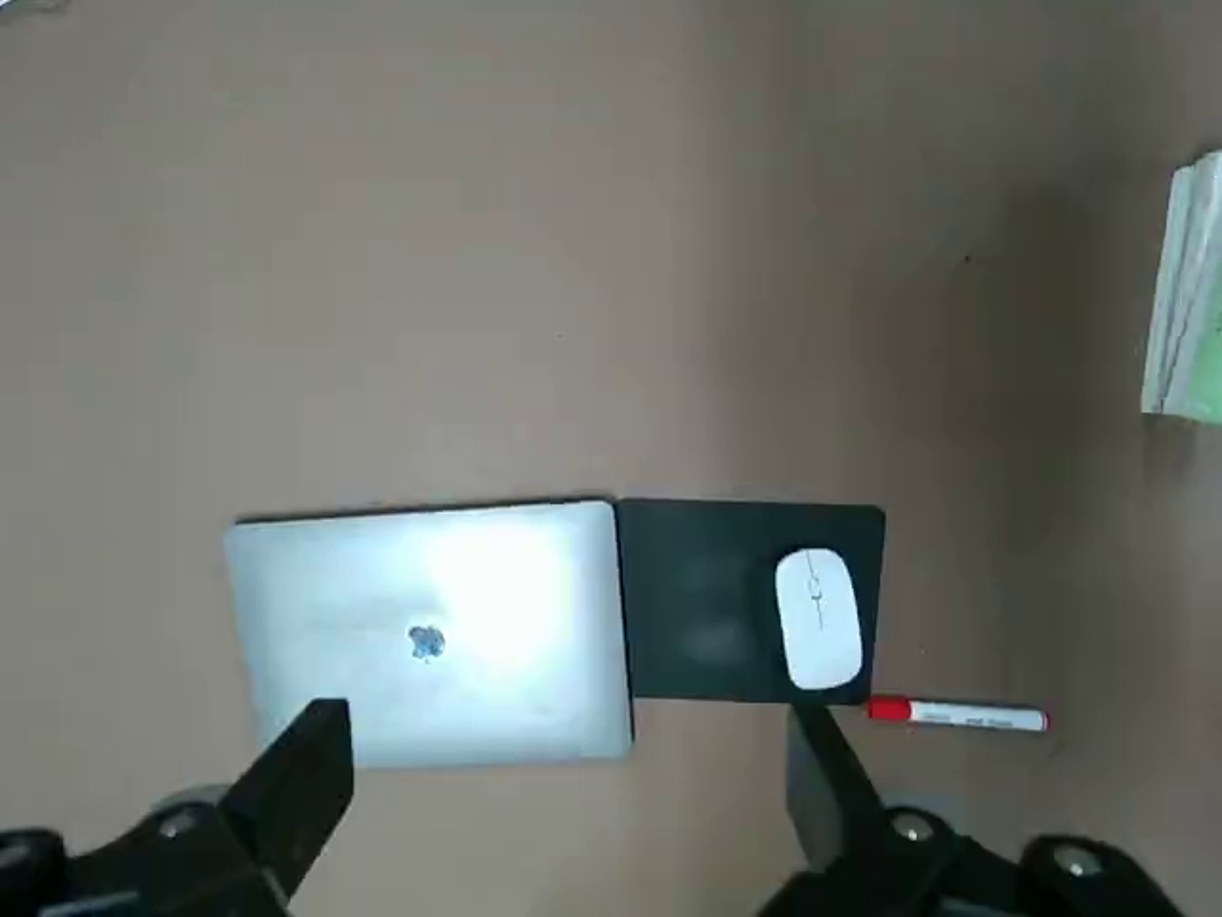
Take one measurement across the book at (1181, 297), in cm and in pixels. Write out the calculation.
Physical size ≈ 17.4 cm
Edge pixels: (1181, 169), (1181, 415)
Apparent size = 415 − 169 = 246 px
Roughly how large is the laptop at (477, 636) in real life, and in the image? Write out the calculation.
Physical size ≈ 30.3 cm
Edge pixels: (245, 651), (623, 627)
Apparent size = √((623 − 245)² + (651 − 627)²) = 379 px
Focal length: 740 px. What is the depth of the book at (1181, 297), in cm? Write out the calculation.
Distance from the camera = focal length × physical size ÷ apparent size = 740 × 17.4 ÷ 246 = 52.3 cm
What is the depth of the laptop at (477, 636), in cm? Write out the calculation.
Distance from the camera = focal length × physical size ÷ apparent size = 740 × 30.3 ÷ 379 = 59.2 cm
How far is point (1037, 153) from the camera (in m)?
0.52
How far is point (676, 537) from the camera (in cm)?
57.1
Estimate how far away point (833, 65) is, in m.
0.52
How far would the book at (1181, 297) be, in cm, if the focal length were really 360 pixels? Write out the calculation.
Distance from the camera = focal length × physical size ÷ apparent size = 360 × 17.4 ÷ 246 = 25.5 cm
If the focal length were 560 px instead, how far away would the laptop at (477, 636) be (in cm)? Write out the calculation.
Distance from the camera = focal length × physical size ÷ apparent size = 560 × 30.3 ÷ 379 = 44.8 cm
